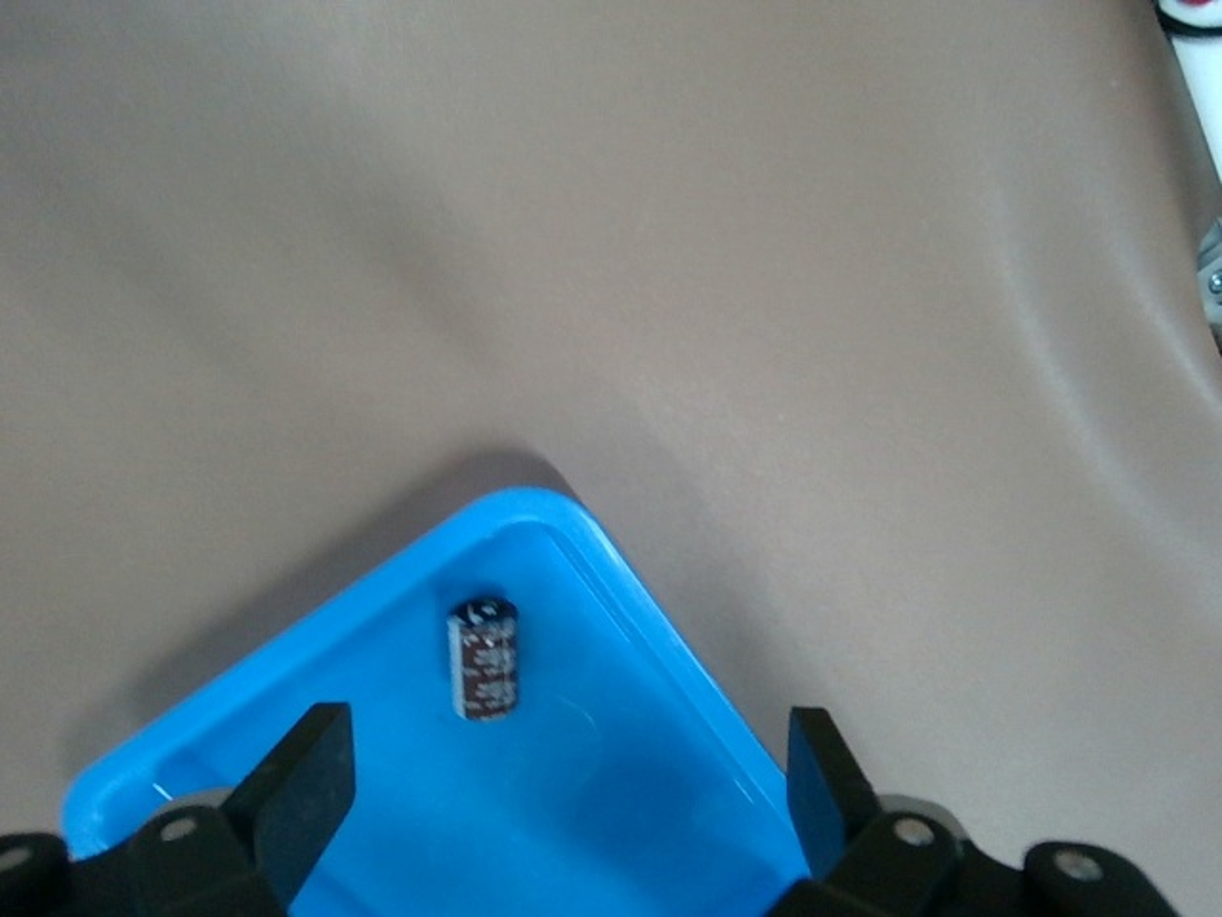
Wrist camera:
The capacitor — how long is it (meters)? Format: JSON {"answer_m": 0.052}
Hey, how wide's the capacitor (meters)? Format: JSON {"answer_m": 0.028}
